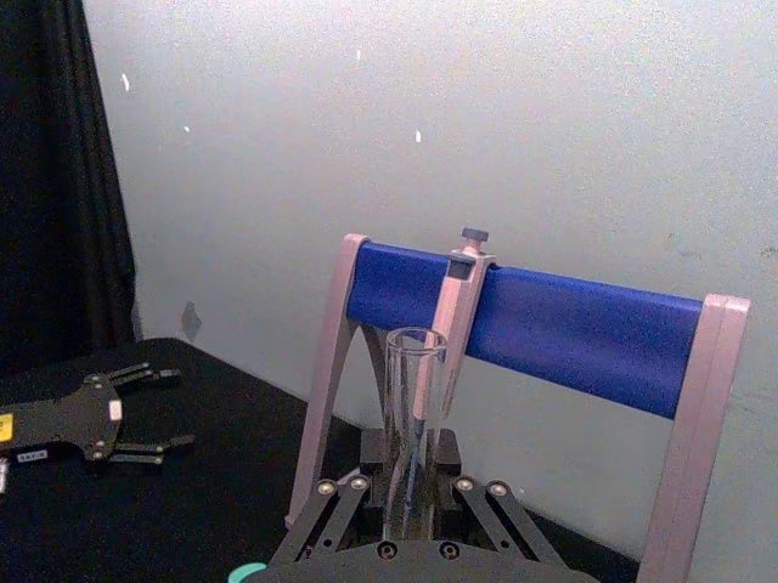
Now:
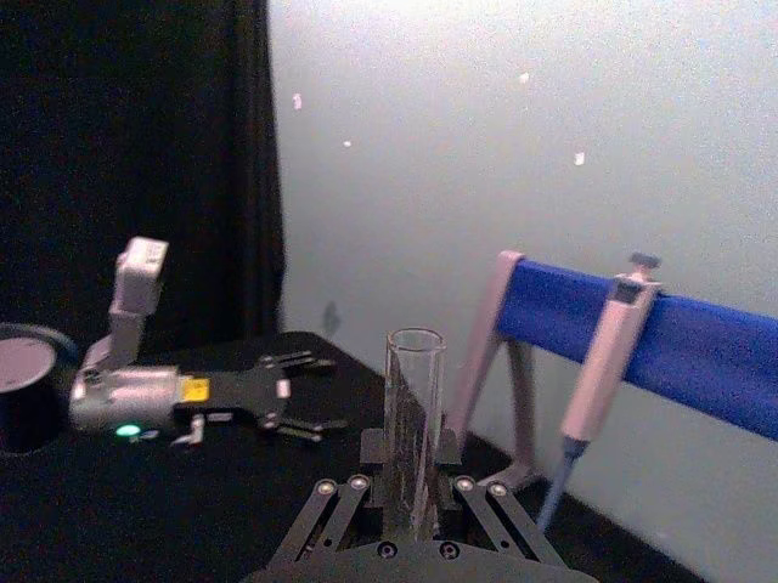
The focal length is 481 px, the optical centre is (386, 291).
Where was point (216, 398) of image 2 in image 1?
[26, 435]
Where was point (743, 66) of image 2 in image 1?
[550, 43]
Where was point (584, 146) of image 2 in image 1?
[420, 124]
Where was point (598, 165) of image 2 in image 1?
[434, 144]
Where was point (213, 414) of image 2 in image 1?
[22, 454]
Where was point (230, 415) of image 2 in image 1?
[45, 453]
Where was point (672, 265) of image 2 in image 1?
[509, 237]
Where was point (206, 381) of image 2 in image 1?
[9, 417]
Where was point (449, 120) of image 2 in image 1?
[289, 101]
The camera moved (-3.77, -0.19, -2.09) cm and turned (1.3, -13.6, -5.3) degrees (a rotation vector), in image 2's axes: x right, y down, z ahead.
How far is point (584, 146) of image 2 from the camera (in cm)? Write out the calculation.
In image 1: (420, 124)
Lens distortion: small
With the camera's turn undone = (420, 124) rotated by (-1.3, 13.6, 5.3) degrees = (554, 138)
Disparity in x = 554 - 584 = -30 px
Pixels from centre = 554 - 386 = 168 px
Depth = (focal length * move right - pixels from centre * move ahead) / disparity = (481 * (-3.77) - 168 * (-2.09)) / (-30) = (-1813.37 - (-351.12)) / (-30) = -1462.25 / (-30) = 48.7 cm
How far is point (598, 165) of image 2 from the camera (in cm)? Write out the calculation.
In image 1: (434, 144)
Lens distortion: small
With the camera's turn undone = (434, 144) rotated by (-1.3, 13.6, 5.3) degrees = (567, 159)
Disparity in x = 567 - 598 = -31 px
Pixels from centre = 567 - 386 = 181 px
Depth = (focal length * move right - pixels from centre * move ahead) / disparity = (481 * (-3.77) - 181 * (-2.09)) / (-31) = (-1813.37 - (-378.29)) / (-31) = -1435.08 / (-31) = 46.3 cm
